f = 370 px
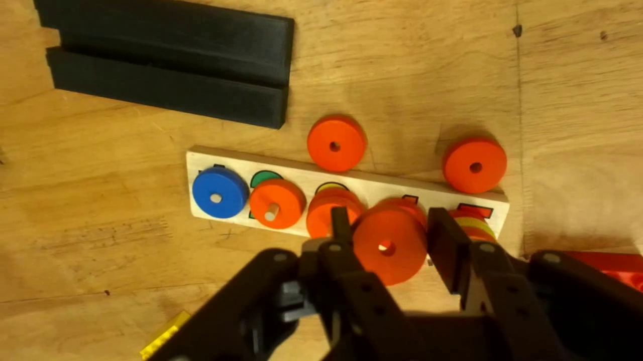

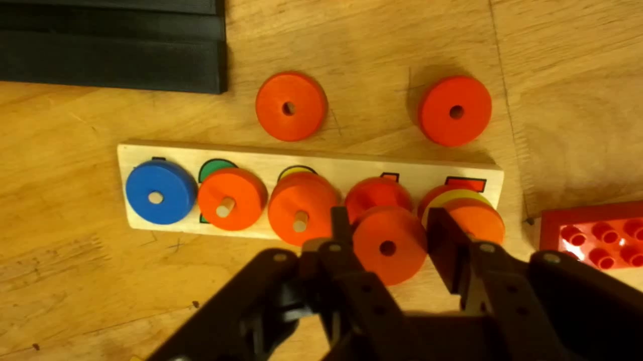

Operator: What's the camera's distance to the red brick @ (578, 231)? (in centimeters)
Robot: Approx. 19.9 cm.
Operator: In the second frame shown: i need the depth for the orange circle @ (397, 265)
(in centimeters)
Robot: Approx. 16.5 cm.
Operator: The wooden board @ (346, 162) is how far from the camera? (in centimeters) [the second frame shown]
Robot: Approx. 20.2 cm.
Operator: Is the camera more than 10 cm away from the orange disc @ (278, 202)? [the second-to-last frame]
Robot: Yes.
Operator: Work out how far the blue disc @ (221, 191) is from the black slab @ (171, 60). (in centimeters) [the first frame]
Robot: Approx. 8.7 cm.
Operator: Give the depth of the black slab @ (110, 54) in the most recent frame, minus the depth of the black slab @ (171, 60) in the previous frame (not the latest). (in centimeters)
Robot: -3.7 cm.
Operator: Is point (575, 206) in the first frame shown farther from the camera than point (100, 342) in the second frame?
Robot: No.
